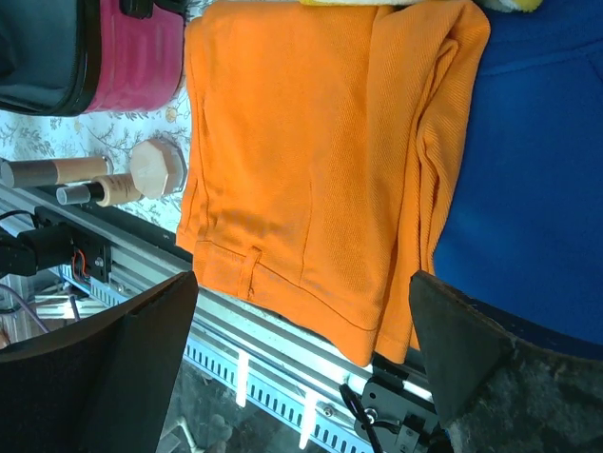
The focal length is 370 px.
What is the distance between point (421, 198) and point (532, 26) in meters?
0.111

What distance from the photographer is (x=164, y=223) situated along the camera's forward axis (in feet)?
1.548

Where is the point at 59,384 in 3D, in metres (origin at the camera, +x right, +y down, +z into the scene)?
(-0.043, 0.028, 0.066)

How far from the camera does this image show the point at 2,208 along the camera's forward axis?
28.27 inches

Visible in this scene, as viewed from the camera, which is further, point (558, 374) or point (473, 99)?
point (473, 99)

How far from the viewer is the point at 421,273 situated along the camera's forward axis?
136 mm

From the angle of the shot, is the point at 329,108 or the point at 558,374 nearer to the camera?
the point at 558,374

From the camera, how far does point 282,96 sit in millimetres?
301

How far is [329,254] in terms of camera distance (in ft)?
0.964

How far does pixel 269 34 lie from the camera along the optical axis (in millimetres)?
288

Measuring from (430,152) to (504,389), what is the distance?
0.159m

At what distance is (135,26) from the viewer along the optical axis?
1.053 ft

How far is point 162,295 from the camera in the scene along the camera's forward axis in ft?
0.370

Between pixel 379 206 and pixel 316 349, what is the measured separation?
196 millimetres

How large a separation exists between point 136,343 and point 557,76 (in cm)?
23.1

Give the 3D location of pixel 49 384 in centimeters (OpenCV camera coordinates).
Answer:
(-4.3, 2.7, 6.3)

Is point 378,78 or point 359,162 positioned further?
point 359,162

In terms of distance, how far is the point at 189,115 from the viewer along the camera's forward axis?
41.0 centimetres

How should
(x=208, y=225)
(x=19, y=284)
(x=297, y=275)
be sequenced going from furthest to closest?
(x=19, y=284), (x=208, y=225), (x=297, y=275)

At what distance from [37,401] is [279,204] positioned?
282 millimetres

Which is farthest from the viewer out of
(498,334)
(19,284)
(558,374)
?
(19,284)

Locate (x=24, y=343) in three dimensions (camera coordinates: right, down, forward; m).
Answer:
(-0.059, 0.025, 0.078)

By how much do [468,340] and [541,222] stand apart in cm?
15.8
